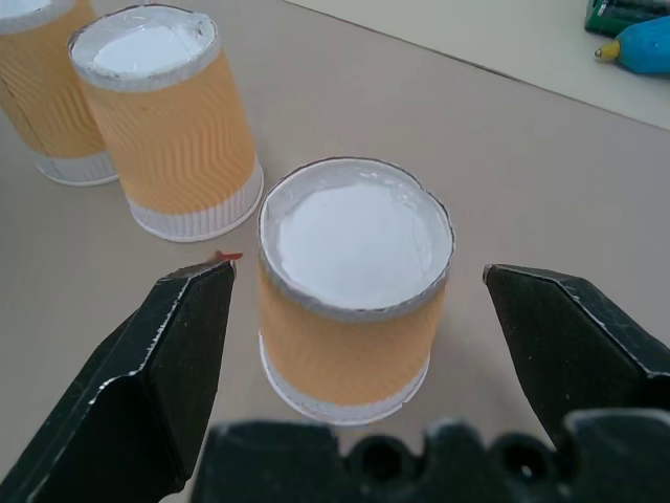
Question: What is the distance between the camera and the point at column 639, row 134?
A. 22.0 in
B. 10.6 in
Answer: B

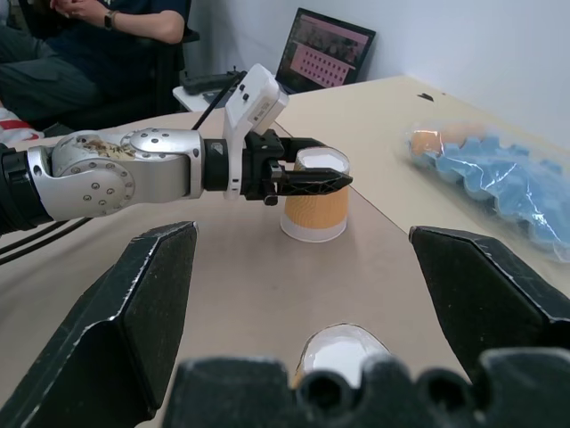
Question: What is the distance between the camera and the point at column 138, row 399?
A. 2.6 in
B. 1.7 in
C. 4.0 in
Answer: A

